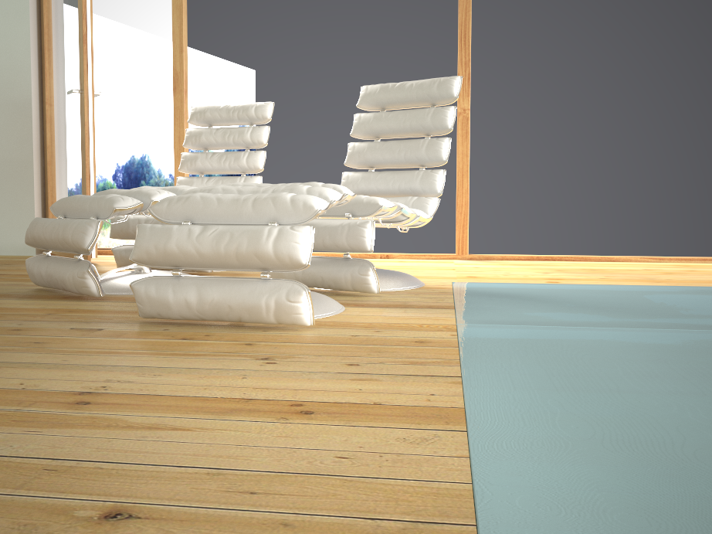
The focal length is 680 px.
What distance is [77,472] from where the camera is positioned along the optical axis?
94cm

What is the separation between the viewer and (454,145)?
14.3 feet

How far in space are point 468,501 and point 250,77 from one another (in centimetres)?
402

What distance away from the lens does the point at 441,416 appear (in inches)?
46.8

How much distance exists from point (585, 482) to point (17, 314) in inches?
75.9

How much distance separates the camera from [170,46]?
25.5 meters

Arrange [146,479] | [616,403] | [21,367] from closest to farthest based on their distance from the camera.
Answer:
[146,479] < [616,403] < [21,367]

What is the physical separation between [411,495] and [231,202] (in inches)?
54.1

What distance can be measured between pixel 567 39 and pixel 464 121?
80cm

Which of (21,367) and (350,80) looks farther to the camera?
(350,80)

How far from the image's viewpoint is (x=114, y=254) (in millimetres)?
3537

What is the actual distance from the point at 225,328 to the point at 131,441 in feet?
3.13

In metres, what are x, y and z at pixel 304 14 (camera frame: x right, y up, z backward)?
(-0.33, 1.64, -4.39)

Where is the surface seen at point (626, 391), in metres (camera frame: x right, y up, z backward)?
(0.53, -0.24, -1.35)

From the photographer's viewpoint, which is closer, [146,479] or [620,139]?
[146,479]

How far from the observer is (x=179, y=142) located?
14.9 ft

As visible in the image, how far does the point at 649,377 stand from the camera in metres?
1.46

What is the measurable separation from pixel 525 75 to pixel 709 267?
157cm

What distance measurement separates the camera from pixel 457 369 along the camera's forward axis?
4.99 feet

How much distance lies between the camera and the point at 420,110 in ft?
10.6

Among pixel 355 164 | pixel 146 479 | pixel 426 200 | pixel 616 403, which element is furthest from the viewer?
pixel 355 164

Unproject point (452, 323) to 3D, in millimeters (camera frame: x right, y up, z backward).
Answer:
(296, -171, -2097)

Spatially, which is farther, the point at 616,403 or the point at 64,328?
the point at 64,328
